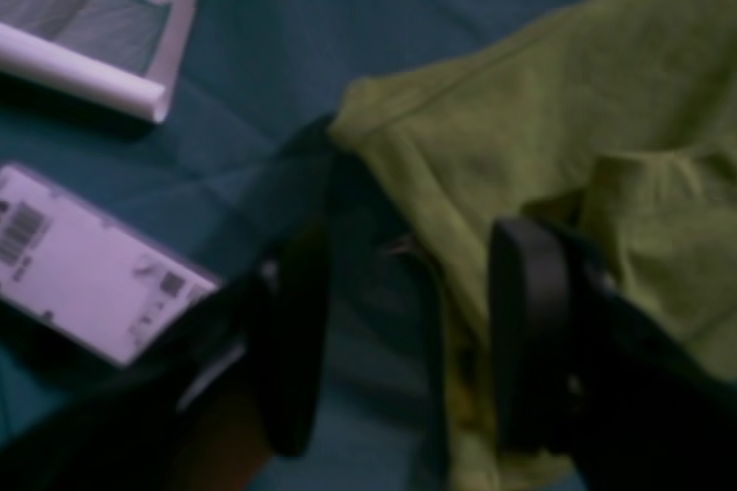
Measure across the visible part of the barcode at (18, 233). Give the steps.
Physical size ≈ 2.4 cm
Opposite edges: (3, 261), (33, 208)
Apparent size = sqrt((33 - 3)^2 + (261 - 208)^2) = 61 px
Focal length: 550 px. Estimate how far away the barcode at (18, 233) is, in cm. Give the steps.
Depth = focal length * physical size / apparent size = 550 * 2.4 / 61 = 21.6 cm
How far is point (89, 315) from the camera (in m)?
0.209
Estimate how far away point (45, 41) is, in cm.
21.8
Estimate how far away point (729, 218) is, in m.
0.200
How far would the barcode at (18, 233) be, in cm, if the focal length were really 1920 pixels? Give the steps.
Depth = focal length * physical size / apparent size = 1920 * 2.4 / 61 = 75.5 cm
